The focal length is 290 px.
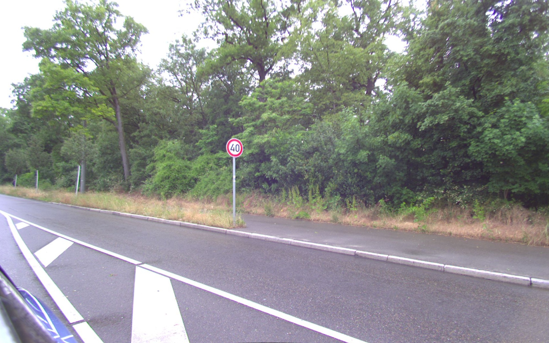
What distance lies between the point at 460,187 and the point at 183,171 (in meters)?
17.0

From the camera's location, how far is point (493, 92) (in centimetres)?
939

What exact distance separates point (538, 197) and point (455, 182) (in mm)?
2585

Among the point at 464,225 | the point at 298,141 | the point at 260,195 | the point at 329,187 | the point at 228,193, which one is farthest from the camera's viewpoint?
the point at 228,193

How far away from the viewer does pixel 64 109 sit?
2286 centimetres

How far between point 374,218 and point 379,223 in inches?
42.6

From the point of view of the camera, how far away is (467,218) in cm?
991

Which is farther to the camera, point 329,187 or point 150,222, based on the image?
point 329,187

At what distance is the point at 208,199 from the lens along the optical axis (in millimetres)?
18216

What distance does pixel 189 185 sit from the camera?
20876mm

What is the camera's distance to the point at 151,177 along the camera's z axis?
73.0ft

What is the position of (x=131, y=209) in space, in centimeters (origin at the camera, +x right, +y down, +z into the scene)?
(-630, 173, 1300)

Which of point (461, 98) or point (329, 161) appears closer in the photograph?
point (461, 98)

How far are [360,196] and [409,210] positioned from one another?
7.30 feet

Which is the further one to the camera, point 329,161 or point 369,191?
point 329,161

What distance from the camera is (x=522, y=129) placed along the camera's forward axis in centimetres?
856

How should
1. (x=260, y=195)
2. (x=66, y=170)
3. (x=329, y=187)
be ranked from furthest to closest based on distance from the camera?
(x=66, y=170) > (x=260, y=195) > (x=329, y=187)

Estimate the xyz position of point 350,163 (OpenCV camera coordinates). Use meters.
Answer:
(3.57, -0.31, 12.59)

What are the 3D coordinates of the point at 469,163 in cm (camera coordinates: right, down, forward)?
(699, -25, 1001)

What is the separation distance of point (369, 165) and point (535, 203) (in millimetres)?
5739

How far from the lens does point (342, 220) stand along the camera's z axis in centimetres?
1099

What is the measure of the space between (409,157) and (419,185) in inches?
91.2

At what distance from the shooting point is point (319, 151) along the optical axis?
14046 millimetres
